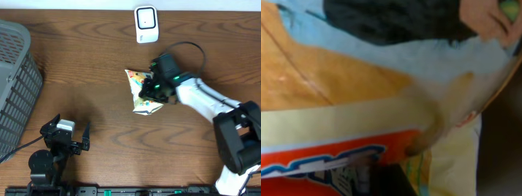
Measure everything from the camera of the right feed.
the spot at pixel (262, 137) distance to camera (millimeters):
59
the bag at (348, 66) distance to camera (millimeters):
63
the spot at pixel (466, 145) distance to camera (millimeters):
112
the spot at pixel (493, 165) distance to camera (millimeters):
113
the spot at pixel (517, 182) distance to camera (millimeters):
111
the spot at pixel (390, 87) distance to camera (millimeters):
66
